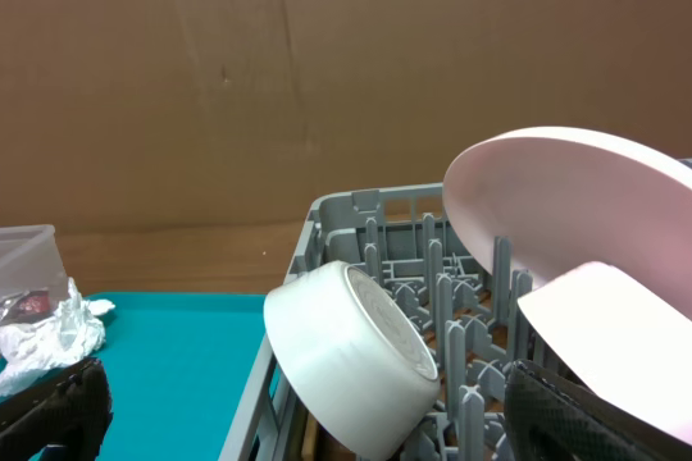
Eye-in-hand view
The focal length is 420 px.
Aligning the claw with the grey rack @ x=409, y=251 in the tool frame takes 11.0 centimetres right and 13.7 centimetres down.
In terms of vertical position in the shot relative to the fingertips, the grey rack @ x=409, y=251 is further up.
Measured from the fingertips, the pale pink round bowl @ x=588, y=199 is 22.3 centimetres away.
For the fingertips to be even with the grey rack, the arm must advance 32.6 centimetres.
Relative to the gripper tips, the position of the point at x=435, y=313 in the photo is higher.
